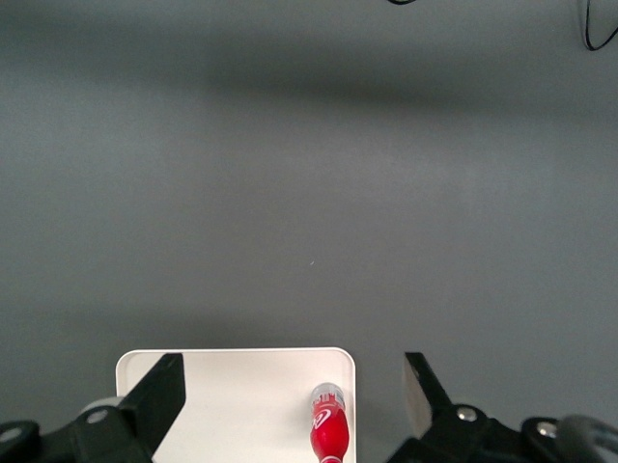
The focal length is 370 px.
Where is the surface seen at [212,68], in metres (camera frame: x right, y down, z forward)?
(-0.154, -0.251, 0.569)

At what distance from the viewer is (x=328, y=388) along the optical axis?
1.934 feet

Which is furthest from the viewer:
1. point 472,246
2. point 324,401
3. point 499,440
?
point 472,246

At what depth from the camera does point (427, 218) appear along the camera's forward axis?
0.584 meters

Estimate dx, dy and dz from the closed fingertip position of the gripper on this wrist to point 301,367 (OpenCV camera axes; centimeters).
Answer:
(-0.9, 16.4, 43.9)

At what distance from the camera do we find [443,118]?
577 millimetres

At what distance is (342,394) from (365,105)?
45.9 centimetres

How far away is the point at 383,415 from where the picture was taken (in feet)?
1.968

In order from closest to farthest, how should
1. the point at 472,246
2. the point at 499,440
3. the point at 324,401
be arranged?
the point at 499,440 → the point at 324,401 → the point at 472,246

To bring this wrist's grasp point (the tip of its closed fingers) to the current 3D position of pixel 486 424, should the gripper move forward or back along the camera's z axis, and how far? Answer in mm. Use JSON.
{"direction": "back", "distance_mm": 64}

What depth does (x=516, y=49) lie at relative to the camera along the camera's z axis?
0.573m

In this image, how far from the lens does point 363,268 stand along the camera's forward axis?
0.587 metres

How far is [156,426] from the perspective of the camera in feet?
0.389

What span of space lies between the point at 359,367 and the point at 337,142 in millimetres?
360

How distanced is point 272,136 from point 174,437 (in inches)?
20.01

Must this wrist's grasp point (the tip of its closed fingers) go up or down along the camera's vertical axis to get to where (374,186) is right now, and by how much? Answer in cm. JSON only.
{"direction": "up", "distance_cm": 12.4}

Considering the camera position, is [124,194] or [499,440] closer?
[499,440]

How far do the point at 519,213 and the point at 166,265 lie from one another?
56.4cm

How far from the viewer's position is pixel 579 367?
59.8cm

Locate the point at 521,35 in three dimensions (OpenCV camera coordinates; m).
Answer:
(0.324, -0.306, 0.572)

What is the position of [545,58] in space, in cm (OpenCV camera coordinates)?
(36.1, -27.1, 57.4)

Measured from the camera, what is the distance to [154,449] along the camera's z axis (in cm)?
11.6

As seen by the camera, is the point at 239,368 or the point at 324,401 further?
the point at 239,368

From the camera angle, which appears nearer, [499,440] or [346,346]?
[499,440]

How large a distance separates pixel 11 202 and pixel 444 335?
714 millimetres

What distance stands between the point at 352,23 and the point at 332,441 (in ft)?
1.956

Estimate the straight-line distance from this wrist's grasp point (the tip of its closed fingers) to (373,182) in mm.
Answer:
457
